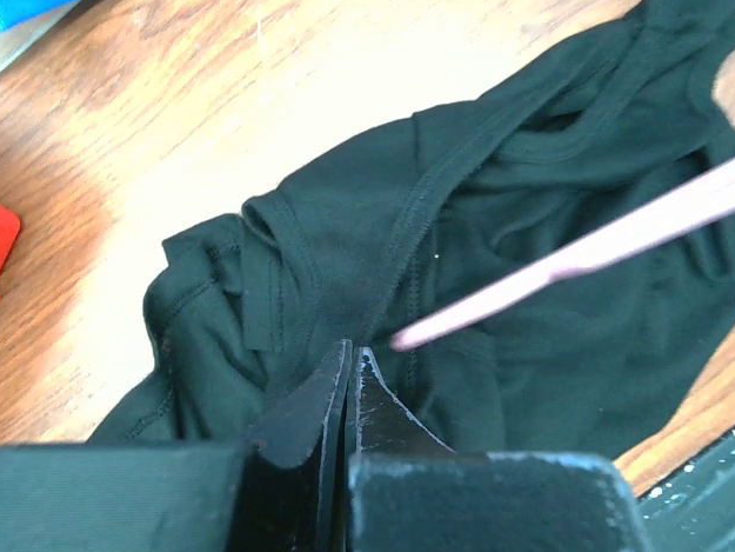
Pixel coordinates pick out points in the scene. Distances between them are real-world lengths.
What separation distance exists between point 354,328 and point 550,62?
16.4 centimetres

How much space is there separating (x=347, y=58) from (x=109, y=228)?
0.524ft

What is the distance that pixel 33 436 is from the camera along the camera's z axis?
254 mm

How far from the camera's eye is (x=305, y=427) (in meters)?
0.082

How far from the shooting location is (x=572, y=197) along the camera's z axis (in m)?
0.221

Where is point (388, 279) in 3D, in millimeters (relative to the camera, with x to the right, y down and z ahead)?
(9, 2, 203)

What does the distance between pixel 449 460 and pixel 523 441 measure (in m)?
0.224

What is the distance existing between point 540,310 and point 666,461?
0.137 metres

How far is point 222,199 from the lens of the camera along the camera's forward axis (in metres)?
0.251

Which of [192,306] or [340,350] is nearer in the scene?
[340,350]

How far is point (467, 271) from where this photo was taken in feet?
0.699

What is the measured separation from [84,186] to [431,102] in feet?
0.639

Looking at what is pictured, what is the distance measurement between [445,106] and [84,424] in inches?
10.09

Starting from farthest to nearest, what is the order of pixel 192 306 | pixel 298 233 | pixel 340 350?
pixel 192 306
pixel 298 233
pixel 340 350

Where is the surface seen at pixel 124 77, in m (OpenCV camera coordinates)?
(-0.132, -0.108, 0.250)

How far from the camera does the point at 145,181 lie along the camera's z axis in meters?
0.251

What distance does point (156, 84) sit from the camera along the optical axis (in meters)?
0.250

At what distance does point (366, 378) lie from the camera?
11.0cm

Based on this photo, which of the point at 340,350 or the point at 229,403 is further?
the point at 229,403

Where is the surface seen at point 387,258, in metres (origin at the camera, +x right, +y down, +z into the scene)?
(0.009, -0.008, 0.208)

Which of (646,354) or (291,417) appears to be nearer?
(291,417)

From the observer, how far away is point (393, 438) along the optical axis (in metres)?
0.076

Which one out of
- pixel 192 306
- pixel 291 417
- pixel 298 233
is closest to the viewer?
pixel 291 417
